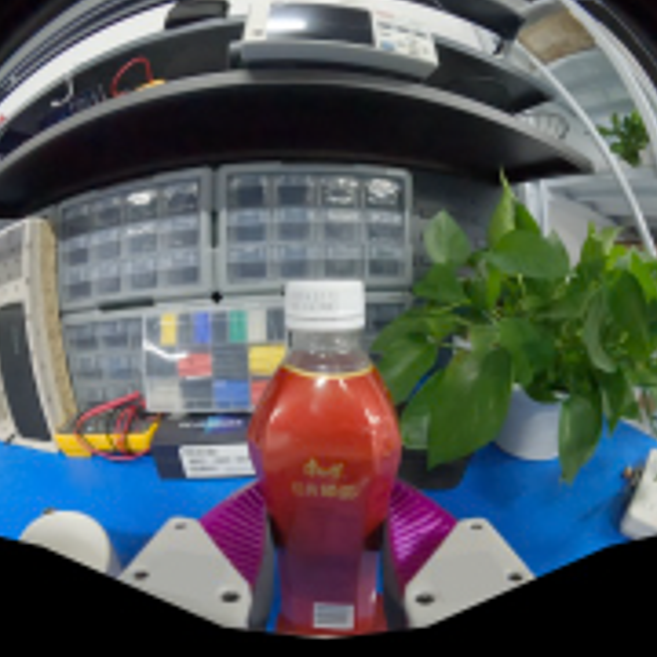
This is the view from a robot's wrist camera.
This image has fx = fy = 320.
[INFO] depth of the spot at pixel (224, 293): 42cm
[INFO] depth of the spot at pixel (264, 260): 42cm
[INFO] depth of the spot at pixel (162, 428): 34cm
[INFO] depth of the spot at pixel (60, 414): 34cm
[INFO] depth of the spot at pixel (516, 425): 33cm
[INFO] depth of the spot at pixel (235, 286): 42cm
